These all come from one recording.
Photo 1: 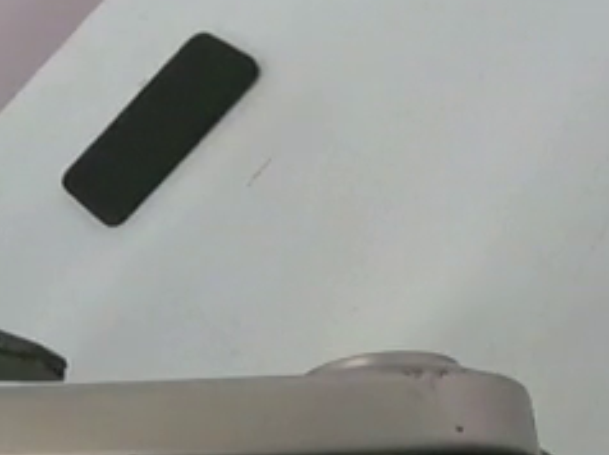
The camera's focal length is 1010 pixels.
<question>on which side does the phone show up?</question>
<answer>left</answer>
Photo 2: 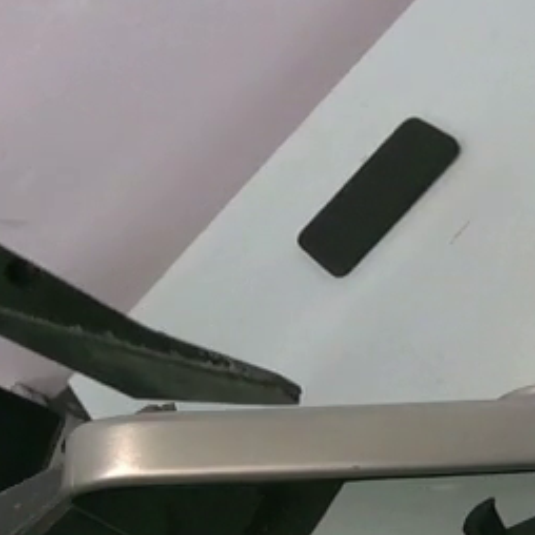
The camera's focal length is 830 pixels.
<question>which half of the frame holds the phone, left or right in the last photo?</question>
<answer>right</answer>
